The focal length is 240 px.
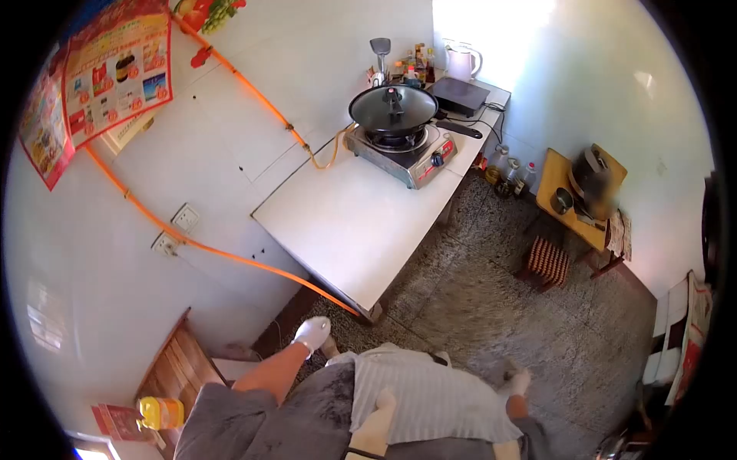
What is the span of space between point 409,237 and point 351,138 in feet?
1.500

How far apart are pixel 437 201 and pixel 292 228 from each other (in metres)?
0.538

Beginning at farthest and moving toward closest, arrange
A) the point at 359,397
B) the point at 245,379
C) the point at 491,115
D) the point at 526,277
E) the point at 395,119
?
the point at 526,277, the point at 491,115, the point at 395,119, the point at 245,379, the point at 359,397

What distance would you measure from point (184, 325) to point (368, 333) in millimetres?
987

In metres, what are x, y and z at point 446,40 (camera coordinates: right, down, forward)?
(0.576, -1.301, 1.138)

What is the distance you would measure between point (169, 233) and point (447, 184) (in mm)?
978

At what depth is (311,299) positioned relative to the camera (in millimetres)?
1429

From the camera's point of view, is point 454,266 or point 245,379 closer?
point 245,379

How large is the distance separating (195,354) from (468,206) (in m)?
1.886

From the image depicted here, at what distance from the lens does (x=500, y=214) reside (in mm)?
1585

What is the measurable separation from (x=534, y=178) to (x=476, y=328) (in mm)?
1270

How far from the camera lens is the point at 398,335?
1268mm

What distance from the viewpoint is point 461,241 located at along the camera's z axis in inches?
59.67

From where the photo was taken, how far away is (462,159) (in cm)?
87.5

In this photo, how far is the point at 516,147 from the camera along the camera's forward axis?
56.03 inches

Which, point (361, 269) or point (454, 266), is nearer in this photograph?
point (361, 269)

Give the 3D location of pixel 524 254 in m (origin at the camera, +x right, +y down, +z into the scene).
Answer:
(1.152, 0.164, 1.389)

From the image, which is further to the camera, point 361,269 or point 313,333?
point 361,269

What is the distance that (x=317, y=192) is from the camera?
88.0 centimetres

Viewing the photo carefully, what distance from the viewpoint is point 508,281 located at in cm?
130.8

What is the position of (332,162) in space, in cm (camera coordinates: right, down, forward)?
(-11.6, -26.7, 88.8)

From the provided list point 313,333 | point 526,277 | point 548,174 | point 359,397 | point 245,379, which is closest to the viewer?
point 359,397

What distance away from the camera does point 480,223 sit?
1565 mm
